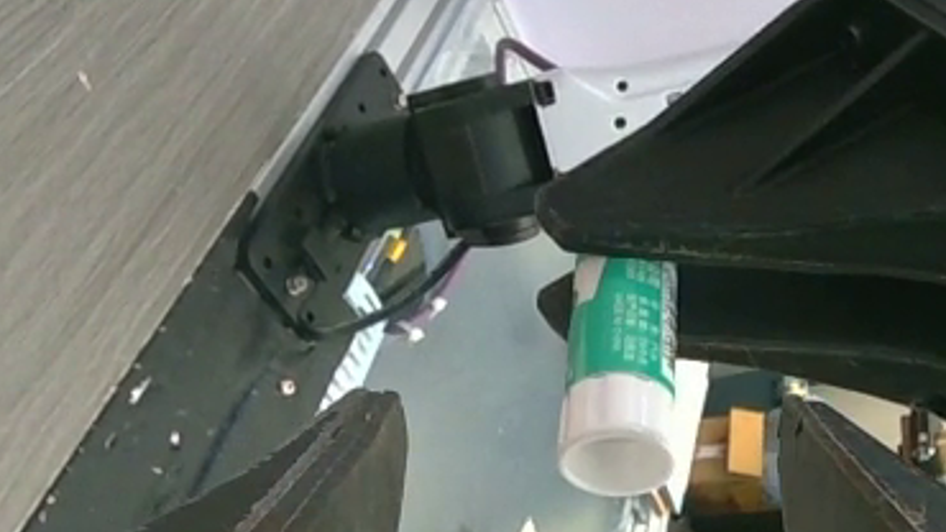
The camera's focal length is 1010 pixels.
(1) How long would the glue stick at 617,448 be if I held it up to a ruler?
Solution: 0.042 m
